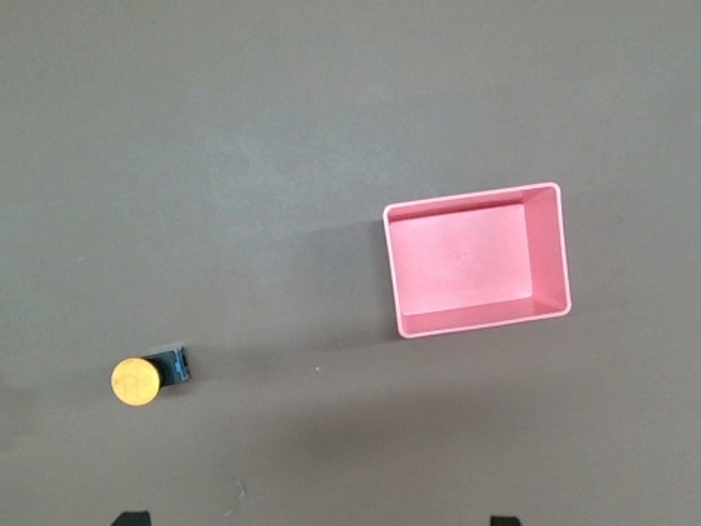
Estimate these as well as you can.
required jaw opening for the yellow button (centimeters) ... 3.9
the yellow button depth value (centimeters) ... 45.5
